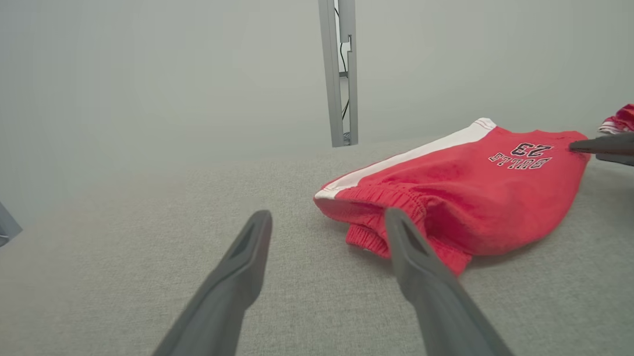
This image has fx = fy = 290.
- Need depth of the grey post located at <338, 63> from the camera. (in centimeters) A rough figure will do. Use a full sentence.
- The distance between the lens and the grey post located at <338, 63> is 67 cm.
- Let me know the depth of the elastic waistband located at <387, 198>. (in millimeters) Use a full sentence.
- Relative to the camera, the elastic waistband located at <387, 198> sits at a depth of 187 mm.
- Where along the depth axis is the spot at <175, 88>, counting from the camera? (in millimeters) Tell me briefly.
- The spot at <175, 88> is at a depth of 665 mm.
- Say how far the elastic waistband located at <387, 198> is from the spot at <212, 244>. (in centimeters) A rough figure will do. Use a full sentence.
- The segment joining the elastic waistband located at <387, 198> and the spot at <212, 244> has a length of 17 cm.
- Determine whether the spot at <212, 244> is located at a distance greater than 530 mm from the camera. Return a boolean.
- False
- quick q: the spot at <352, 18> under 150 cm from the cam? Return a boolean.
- True
